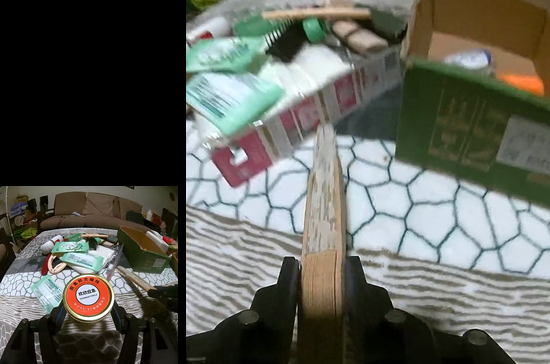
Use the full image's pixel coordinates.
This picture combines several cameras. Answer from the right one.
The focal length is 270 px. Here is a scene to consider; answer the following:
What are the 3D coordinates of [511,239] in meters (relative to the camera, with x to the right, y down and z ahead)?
(0.106, 0.039, 0.175)

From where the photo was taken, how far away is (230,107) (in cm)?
21.3

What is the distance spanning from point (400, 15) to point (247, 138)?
1.115ft

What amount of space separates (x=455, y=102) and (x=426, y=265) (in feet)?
0.328

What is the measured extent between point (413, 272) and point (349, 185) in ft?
0.253

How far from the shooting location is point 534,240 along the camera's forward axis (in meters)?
0.174

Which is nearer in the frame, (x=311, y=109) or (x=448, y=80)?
(x=448, y=80)

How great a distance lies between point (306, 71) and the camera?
0.246 m

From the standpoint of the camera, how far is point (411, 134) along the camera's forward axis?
0.598 feet

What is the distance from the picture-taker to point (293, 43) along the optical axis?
267mm

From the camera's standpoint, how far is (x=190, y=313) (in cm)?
13.9

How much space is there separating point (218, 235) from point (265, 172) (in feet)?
0.206

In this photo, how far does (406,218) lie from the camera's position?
18.4 centimetres

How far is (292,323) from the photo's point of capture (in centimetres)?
7.4

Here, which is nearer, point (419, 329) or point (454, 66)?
point (419, 329)

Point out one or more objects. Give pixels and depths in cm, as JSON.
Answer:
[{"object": "patterned cloth-covered table", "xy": [498, 288], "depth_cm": 15.6}, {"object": "open green cardboard box", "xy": [510, 143], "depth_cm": 15.4}, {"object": "folded tan wooden fan", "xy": [324, 196], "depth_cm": 15.1}]

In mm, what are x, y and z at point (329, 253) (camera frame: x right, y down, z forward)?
(-18, 34, 127)
